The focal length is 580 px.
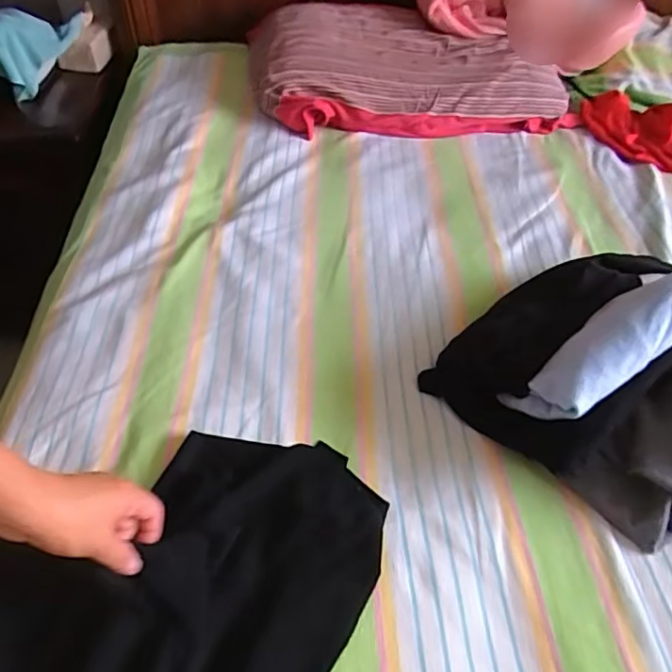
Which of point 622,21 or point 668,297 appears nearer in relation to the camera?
point 668,297

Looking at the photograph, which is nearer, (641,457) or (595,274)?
(641,457)

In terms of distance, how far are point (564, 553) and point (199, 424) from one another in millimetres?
383

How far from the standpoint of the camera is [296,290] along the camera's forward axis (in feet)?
2.532

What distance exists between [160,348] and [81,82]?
0.839m

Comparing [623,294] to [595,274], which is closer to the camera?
[623,294]

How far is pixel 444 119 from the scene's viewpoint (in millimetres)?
1051

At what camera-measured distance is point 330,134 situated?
3.424 ft

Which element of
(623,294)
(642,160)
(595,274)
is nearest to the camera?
(623,294)

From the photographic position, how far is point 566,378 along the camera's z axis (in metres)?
0.551

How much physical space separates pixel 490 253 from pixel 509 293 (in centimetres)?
11.0

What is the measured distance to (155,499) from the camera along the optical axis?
1.624 ft

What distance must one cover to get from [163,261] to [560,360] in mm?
524

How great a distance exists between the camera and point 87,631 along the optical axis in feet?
1.517

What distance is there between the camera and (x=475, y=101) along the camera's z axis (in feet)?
3.440

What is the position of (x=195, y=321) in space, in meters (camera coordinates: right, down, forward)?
(-0.178, -0.018, 0.731)

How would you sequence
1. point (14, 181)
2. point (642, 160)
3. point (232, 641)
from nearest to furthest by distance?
1. point (232, 641)
2. point (642, 160)
3. point (14, 181)

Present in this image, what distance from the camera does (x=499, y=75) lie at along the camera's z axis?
1.057 meters

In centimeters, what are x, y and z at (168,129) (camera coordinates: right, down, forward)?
(-30.2, -37.1, 103.9)

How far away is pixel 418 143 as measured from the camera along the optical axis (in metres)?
1.033

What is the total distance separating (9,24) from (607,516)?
4.167 ft

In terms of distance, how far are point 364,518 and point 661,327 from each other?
33.7 cm

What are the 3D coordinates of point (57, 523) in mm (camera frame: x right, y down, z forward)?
(-197, 132, 409)
